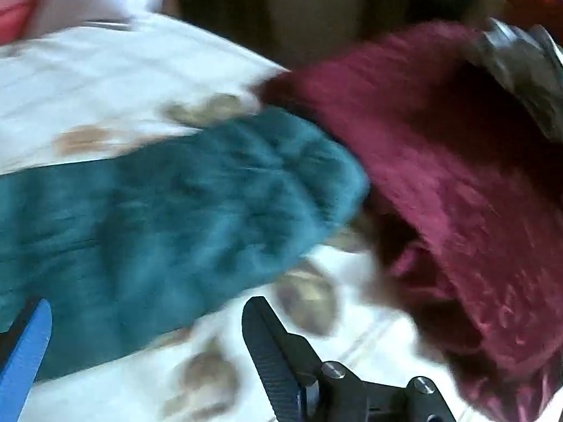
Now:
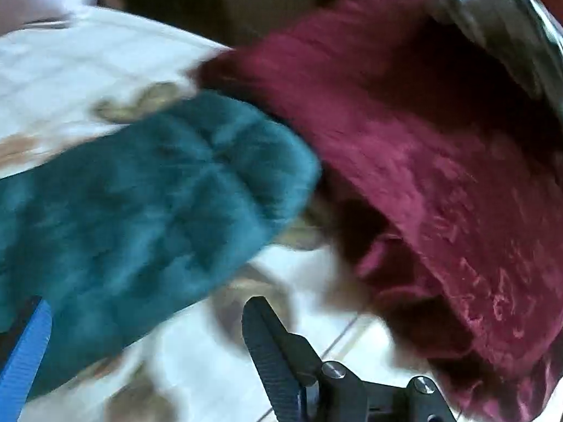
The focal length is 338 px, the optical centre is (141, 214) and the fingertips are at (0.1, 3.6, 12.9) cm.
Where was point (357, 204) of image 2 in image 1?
[393, 218]
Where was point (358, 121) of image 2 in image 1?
[398, 148]
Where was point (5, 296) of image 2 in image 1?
[97, 266]
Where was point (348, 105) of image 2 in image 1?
[390, 132]
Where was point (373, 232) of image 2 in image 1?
[405, 241]
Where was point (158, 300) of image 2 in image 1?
[233, 278]
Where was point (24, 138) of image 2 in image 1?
[98, 129]
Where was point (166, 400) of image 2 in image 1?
[233, 366]
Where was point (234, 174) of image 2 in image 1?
[300, 181]
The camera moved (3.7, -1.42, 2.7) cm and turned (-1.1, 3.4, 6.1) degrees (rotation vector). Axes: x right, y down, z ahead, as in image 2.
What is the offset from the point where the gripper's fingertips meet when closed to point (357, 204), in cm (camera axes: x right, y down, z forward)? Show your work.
Same point in image 1: (393, 218)
Lens distortion: too large to triangulate
Depth by eye ≈ 18.5 cm
Right of the camera ≈ 13.9 cm
Down from the camera ≈ -0.6 cm
Offset = (right, down, depth) - fingertips = (13.9, -0.6, 18.5) - (0.1, 3.6, 12.9) = (13.8, -4.2, 5.6) cm
Would closing now pinch that exact spot? no
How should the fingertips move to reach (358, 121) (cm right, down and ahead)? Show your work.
Same point in image 1: (398, 148)
Lens distortion: too large to triangulate
Depth by eye ≈ 21.8 cm
Right of the camera ≈ 17.1 cm
Down from the camera ≈ -7.3 cm
Offset = (right, down, depth) - fingertips = (17.1, -7.3, 21.8) - (0.1, 3.6, 12.9) = (17.0, -10.9, 8.9) cm
Would closing now pinch that exact spot? no
